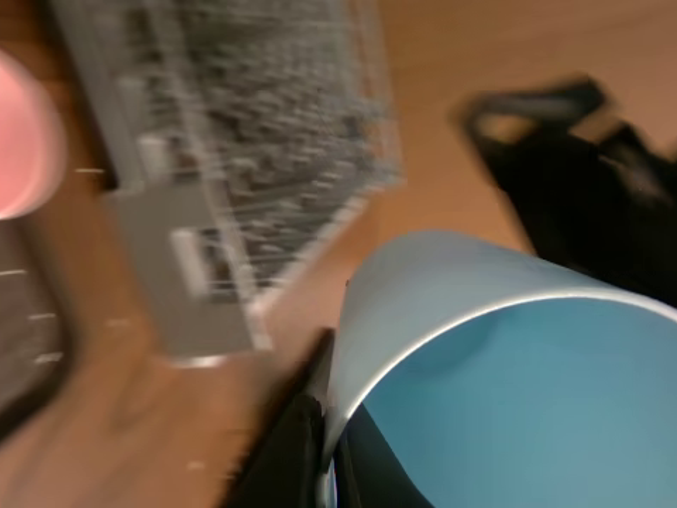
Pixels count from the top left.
<question>Which is nearer in depth, the point at x=64, y=280 or the point at x=382, y=76? Use a full sentence.</question>
<answer>For the point at x=64, y=280 versus the point at x=382, y=76, closer to the camera is the point at x=64, y=280.</answer>
<question>i need the depth for the point at x=336, y=267
A rough figure will do. Use a full sentence.</question>
<answer>From where the picture was taken, the point at x=336, y=267 is about 77 cm away.</answer>
<question>Does the point at x=75, y=460 or the point at x=24, y=96 sit farther from the camera? Use a full sentence.</question>
<answer>Of the point at x=75, y=460 and the point at x=24, y=96, the more remote from the camera is the point at x=75, y=460.</answer>
<question>How much is the distance from the point at x=24, y=96 to the point at x=382, y=76? A rough figure will do. Use a full sentence.</question>
<answer>The distance of the point at x=24, y=96 from the point at x=382, y=76 is about 72 cm.</answer>
<question>Nearer to camera: the point at x=316, y=232, or the point at x=24, y=98? Use a full sentence.</question>
<answer>Checking the point at x=316, y=232 against the point at x=24, y=98, the one with less depth is the point at x=24, y=98.</answer>
